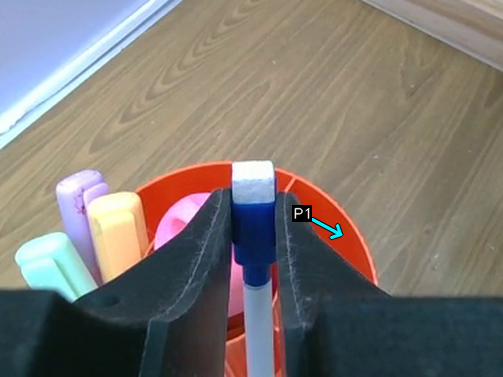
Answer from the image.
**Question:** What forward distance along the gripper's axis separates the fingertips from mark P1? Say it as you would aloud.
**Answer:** Five centimetres.

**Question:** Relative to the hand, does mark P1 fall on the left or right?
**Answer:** Right.

